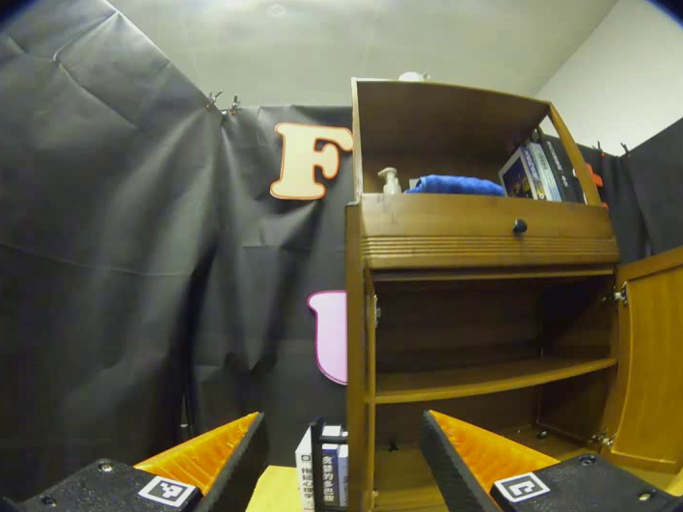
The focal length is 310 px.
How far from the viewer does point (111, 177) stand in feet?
1.60

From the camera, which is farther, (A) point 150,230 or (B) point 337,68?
(B) point 337,68

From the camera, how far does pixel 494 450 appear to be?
0.09 metres

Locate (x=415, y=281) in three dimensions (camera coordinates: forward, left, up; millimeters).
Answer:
(468, -115, -44)

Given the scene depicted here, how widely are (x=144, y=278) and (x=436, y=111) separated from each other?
85.1 centimetres

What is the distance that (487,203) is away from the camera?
0.50 meters

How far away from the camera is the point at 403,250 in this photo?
46.9cm

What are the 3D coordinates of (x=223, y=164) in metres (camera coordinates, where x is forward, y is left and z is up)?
(0.864, 0.361, 0.324)

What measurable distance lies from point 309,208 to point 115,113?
61.2cm

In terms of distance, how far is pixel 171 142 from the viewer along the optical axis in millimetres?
667

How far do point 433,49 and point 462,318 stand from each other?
1844 mm

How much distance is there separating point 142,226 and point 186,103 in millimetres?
481

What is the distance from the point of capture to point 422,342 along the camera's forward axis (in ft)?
2.52

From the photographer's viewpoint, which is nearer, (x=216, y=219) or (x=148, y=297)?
(x=148, y=297)

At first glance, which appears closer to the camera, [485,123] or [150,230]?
[150,230]

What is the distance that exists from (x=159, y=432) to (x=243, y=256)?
55.7 cm

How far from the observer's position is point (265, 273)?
2.653 feet

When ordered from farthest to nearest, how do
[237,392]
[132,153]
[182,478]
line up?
[237,392]
[132,153]
[182,478]

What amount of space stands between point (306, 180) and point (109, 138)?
0.58 meters

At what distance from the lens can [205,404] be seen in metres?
0.60

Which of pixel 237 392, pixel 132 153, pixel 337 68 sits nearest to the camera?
pixel 132 153

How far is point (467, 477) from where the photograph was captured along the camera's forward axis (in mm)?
76

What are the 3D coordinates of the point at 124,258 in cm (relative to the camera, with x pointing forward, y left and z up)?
(49.6, 42.3, 0.0)
